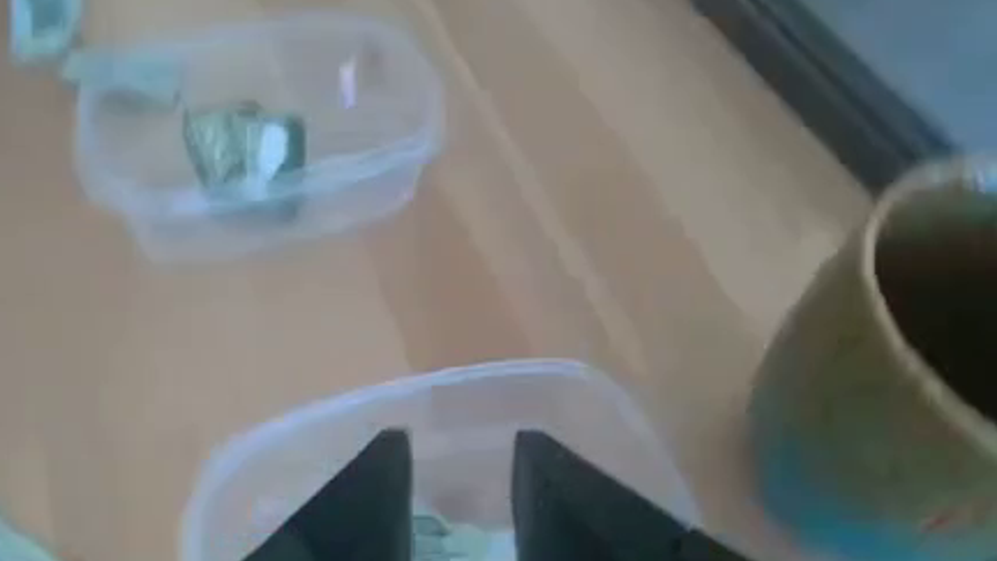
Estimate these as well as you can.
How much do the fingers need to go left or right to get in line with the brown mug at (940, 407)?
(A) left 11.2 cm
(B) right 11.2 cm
B
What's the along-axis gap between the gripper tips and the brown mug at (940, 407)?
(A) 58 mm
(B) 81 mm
A
